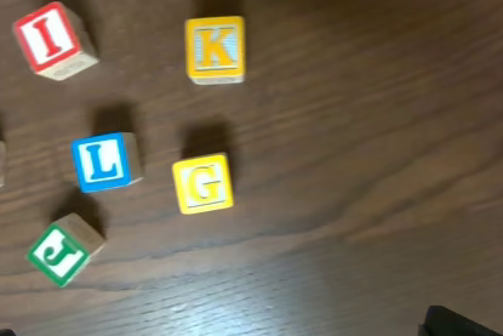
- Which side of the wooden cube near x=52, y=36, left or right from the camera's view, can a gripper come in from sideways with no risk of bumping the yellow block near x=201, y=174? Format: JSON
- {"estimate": "left"}
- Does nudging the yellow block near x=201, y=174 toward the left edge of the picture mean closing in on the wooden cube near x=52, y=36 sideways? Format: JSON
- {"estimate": "yes"}
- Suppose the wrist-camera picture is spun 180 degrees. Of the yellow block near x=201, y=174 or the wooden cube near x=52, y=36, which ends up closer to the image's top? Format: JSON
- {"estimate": "the yellow block"}
